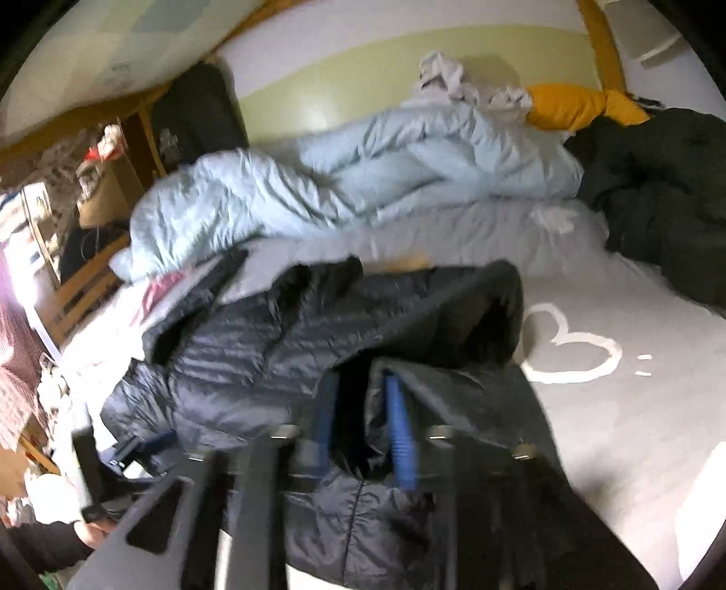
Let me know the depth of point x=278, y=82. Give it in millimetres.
782 millimetres
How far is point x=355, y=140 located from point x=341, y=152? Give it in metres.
0.05 metres
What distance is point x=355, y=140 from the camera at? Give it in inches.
23 inches
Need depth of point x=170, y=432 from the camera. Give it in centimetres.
27 centimetres
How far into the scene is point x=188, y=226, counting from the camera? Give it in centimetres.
73 centimetres
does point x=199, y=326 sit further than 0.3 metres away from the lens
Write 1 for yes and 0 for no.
1
